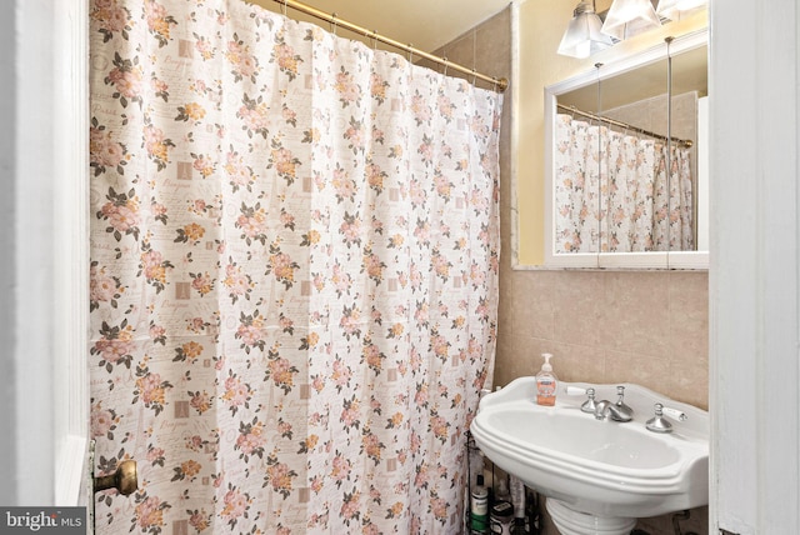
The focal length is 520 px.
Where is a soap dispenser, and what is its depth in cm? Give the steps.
Position in the image: (546, 383)
Opposite edges: (545, 405), (546, 353)
Apparent size = √((546 - 545)² + (405 - 353)²) = 52 px
Physical size ≈ 17.4 cm
Depth = focal length × physical size / apparent size = 520 × 17.4 / 52 = 174.0 cm
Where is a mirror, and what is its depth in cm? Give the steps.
Position in the image: (630, 163)
Opposite edges: (610, 265), (653, 48)
Apparent size = √((653 - 610)² + (265 - 48)²) = 221 px
Physical size ≈ 68.7 cm
Depth = focal length × physical size / apparent size = 520 × 68.7 / 221 = 161.6 cm
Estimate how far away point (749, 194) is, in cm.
70.9
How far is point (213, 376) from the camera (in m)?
1.345
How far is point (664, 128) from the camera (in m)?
1.535
